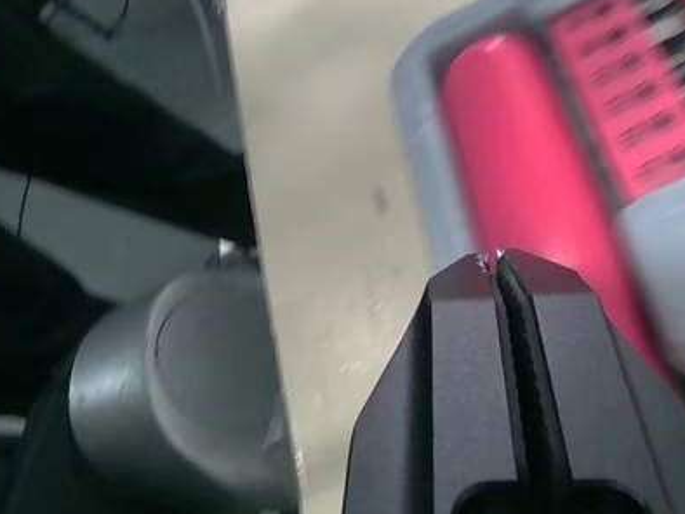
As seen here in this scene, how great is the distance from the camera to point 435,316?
75 mm

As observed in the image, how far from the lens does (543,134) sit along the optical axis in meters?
0.12

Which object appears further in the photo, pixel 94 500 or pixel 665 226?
pixel 94 500

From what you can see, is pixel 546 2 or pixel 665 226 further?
pixel 546 2

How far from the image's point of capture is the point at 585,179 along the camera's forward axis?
11.9 cm

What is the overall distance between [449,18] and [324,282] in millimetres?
67

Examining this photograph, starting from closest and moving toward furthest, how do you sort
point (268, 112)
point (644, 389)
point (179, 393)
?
point (644, 389)
point (268, 112)
point (179, 393)

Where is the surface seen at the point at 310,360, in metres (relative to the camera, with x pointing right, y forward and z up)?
(-0.007, 0.154, -0.023)

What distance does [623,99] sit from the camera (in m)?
0.12

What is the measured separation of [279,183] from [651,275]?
10.4 cm

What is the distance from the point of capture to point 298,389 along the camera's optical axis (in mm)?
153

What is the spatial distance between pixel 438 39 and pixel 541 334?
0.311ft

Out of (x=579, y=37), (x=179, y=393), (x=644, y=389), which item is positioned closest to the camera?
(x=644, y=389)

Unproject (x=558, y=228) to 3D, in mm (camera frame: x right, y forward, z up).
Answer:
(37, 113, 5)

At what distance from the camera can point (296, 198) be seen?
0.580ft

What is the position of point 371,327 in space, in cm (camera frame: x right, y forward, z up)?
(0.6, 15.0, -1.5)

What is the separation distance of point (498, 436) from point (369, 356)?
0.09 m

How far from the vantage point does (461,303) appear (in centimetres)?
7.7

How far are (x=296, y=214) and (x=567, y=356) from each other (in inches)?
4.49

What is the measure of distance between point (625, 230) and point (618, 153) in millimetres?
16

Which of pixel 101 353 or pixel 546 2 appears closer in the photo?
pixel 546 2

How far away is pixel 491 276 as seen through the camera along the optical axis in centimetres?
9.2

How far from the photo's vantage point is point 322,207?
0.17 metres
